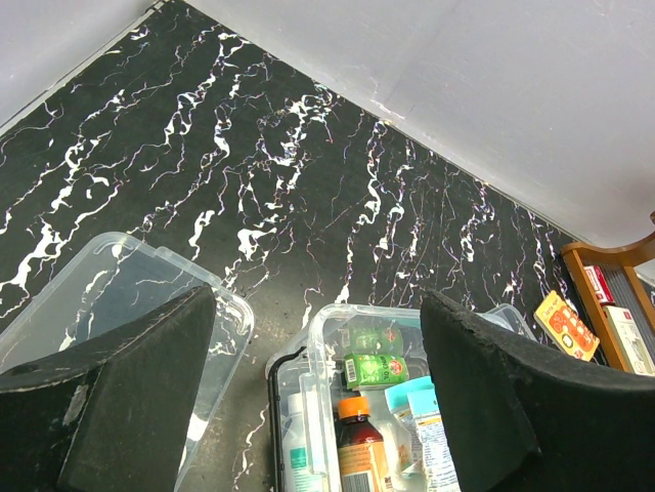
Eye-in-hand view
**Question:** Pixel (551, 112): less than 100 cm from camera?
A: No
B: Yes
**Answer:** B

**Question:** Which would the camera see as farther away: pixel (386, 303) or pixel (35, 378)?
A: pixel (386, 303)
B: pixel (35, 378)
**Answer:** A

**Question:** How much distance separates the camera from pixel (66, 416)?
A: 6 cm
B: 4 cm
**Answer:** A

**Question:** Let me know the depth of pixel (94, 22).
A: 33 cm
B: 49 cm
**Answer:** B

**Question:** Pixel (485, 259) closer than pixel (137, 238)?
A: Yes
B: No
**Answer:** B

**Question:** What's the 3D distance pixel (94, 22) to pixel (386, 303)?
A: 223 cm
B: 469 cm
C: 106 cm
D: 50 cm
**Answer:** D

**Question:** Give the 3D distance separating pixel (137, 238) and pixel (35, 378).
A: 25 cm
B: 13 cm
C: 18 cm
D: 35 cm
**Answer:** D

